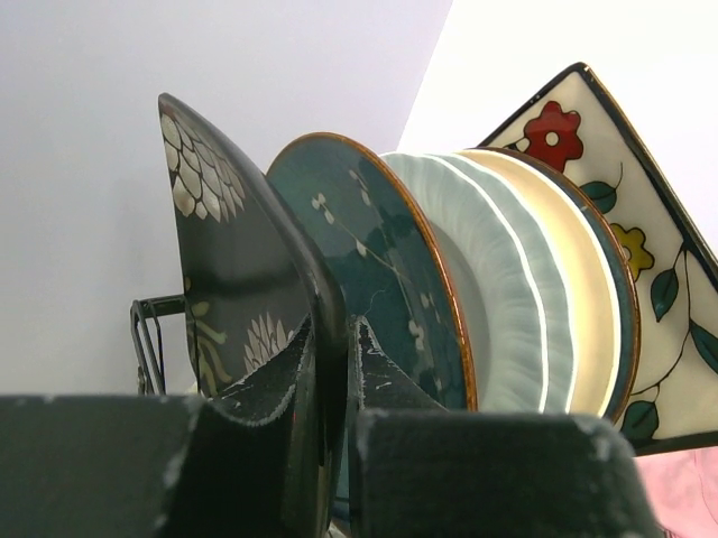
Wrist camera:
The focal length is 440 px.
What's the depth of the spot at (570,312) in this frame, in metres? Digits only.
0.188
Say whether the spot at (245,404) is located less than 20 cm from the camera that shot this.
Yep.
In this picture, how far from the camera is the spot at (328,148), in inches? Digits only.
8.0
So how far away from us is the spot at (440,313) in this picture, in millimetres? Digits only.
157
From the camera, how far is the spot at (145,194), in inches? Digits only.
13.2
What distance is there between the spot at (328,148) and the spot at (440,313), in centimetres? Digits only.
9.5
